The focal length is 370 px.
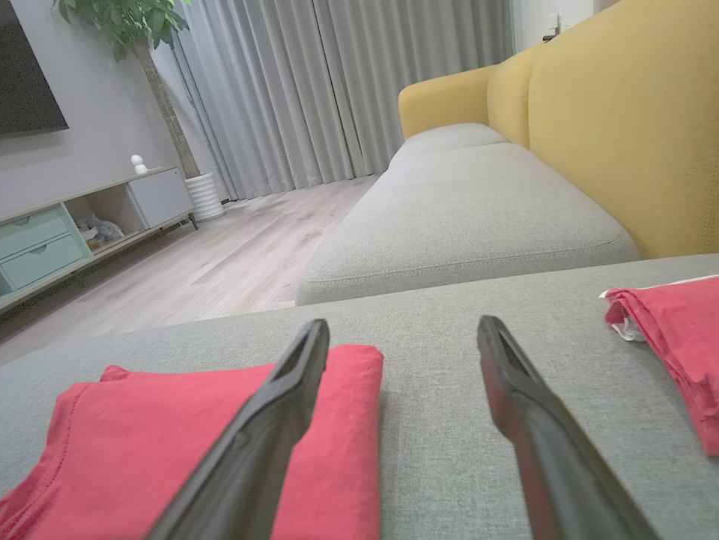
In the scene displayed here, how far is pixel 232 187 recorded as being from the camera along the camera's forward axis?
4.005 metres

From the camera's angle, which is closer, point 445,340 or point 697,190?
point 445,340

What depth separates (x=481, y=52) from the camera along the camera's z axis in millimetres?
3110

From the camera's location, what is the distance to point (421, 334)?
0.306 meters

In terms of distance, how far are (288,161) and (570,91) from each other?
321.8 centimetres

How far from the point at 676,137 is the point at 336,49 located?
339.2cm

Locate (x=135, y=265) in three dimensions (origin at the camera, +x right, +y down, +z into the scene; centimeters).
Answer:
(-140.4, -2.4, 247.2)

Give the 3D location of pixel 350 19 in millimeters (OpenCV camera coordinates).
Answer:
(-69, -2071, 3218)

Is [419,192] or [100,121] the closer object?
[419,192]

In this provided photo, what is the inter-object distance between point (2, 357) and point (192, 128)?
2767 millimetres

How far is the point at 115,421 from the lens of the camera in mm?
222

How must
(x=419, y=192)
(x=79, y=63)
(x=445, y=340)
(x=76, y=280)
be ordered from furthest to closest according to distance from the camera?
(x=79, y=63), (x=76, y=280), (x=419, y=192), (x=445, y=340)

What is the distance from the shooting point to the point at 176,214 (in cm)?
284.7

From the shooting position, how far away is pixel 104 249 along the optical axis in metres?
2.280

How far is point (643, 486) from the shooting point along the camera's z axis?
0.148 meters

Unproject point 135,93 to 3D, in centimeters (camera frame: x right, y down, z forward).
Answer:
(-174.3, -137.3, 313.0)

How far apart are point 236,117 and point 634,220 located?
3.790m

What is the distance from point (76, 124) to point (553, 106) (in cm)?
289.8

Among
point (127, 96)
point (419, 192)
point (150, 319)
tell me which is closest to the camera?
point (419, 192)

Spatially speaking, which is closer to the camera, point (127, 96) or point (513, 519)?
point (513, 519)

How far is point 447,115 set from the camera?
256.5 cm

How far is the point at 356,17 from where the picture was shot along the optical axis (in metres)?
3.203

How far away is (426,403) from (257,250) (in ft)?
6.558
